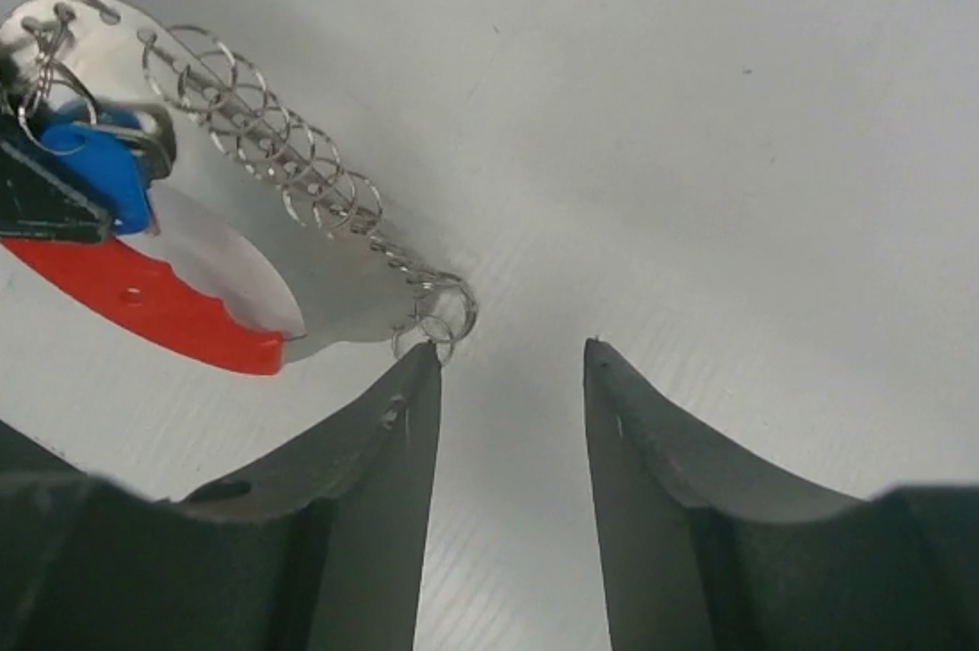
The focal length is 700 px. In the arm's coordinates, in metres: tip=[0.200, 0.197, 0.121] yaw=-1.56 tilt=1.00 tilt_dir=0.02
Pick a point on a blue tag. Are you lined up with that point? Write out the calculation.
Blue tag: pixel (97, 157)
Spot straight below the gripper: (520, 356)
Error right in the picture: about -0.107 m
Error up in the picture: about 0.051 m
Picture right, in the arm's axes = (cos(yaw), sin(yaw)) = (cos(-1.56), sin(-1.56)) = (0.011, -1.000)
Picture up, in the arm's axes = (-sin(yaw), cos(yaw)) = (1.000, 0.011)
Move = error right * picture right + error up * picture up = -0.107 * (0.011, -1.000) + 0.051 * (1.000, 0.011) = (0.050, 0.108) m
New position = tip + move = (0.200, 0.197) + (0.050, 0.108) = (0.250, 0.305) m
Length of the move = sqrt(0.050^2 + 0.108^2) = 0.119 m
Lined up (within 0.02 m)? 0.119 >= 0.02, so no
